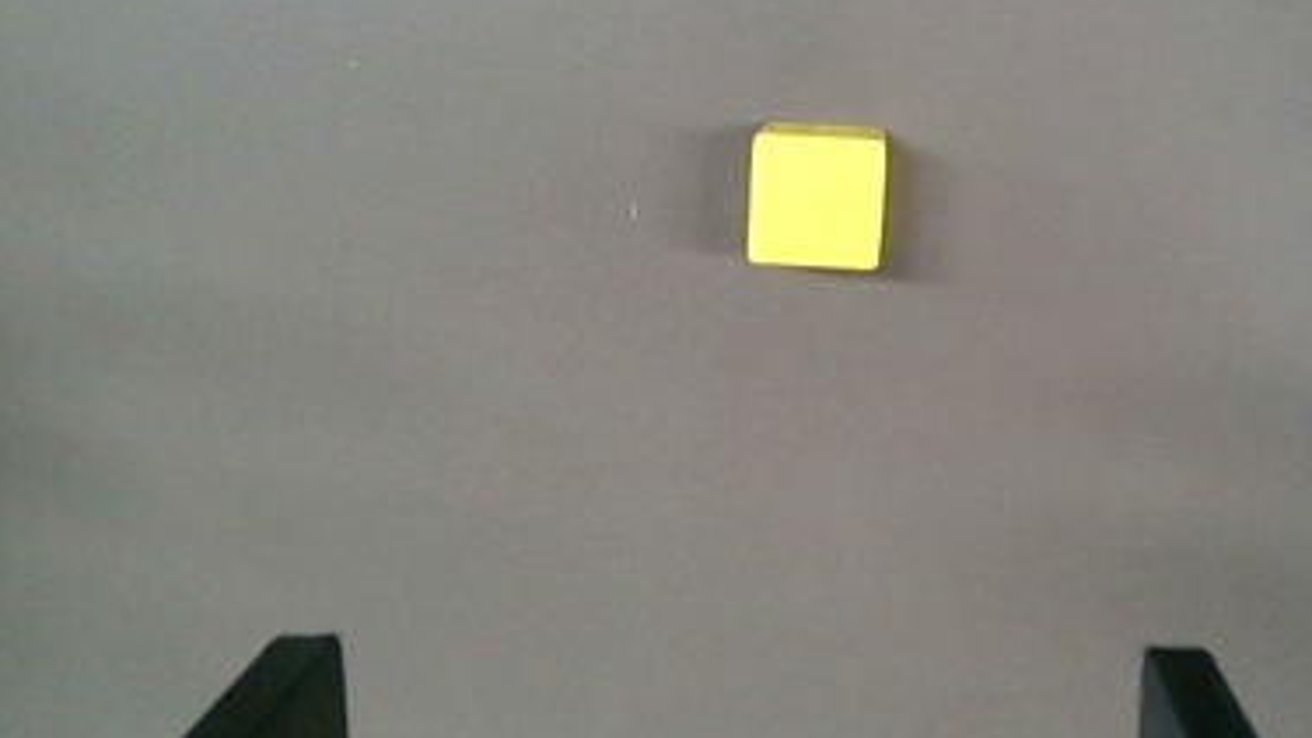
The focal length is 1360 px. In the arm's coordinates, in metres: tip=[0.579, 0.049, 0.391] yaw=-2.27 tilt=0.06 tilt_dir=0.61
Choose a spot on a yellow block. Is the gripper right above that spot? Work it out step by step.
Yellow block: pixel (816, 201)
Where the gripper would land: (858, 253)
Gap right in the image ≈ -0.015 m
Gap up in the image ≈ 0.020 m
Image right, in the arm's axes = (cos(yaw), sin(yaw)) = (cos(-2.27), sin(-2.27)) = (-0.644, -0.765)
Image up, in the arm's axes = (-sin(yaw), cos(yaw)) = (0.765, -0.644)
Move = gap right × image right + gap up × image up = -0.015 × (-0.644, -0.765) + 0.020 × (0.765, -0.644) = (0.025, -0.001) m
Goal = tip + move = (0.579, 0.049) + (0.025, -0.001) = (0.604, 0.048) m
Distance to move = √(0.025² + (-0.001)²) = 0.025 m
Lined up (within 0.02 m)? 0.025 ≥ 0.02, so no
